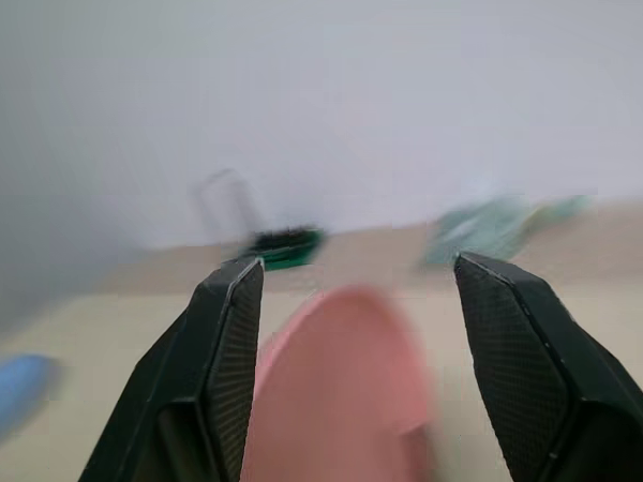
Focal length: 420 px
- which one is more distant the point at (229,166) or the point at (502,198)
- the point at (229,166)
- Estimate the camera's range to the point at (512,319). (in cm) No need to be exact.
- around 7 cm
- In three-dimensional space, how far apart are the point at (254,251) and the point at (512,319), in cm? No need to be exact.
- around 72 cm
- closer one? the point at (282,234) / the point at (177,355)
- the point at (177,355)
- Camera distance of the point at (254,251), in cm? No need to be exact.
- around 78 cm
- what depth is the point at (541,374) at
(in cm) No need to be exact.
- around 6 cm
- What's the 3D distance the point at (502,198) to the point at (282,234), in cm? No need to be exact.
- around 39 cm
